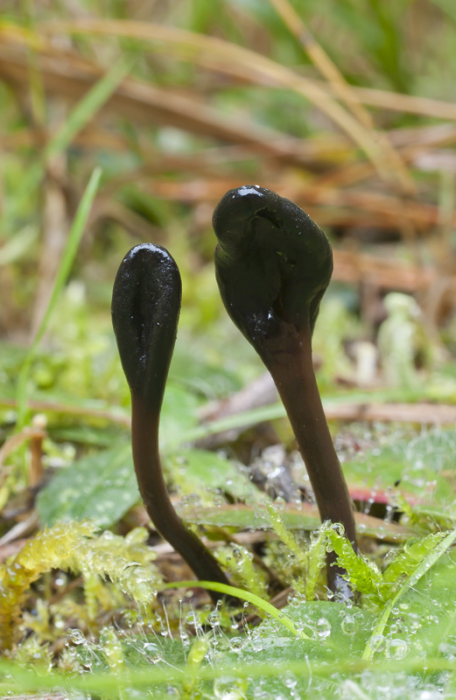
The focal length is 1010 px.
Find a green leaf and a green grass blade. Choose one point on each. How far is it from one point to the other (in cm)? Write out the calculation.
Green leaf: at (92, 489), depth ≈ 11.8 cm
Green grass blade: at (59, 285), depth ≈ 12.7 cm
Difference across the image ≈ 2.5 cm
Depth difference = 12.7 − 11.8 = 0.9 cm
Straight-line distance = √(difference across the image² + depth difference²) = √(2.5² + 0.9²) = 2.7 cm
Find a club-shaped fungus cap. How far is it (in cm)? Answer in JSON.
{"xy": [146, 318], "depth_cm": 8.9}
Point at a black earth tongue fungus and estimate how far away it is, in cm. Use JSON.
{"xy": [283, 325], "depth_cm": 9.0}
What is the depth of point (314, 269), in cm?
8.8
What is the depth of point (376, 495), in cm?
10.8
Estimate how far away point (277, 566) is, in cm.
10.3
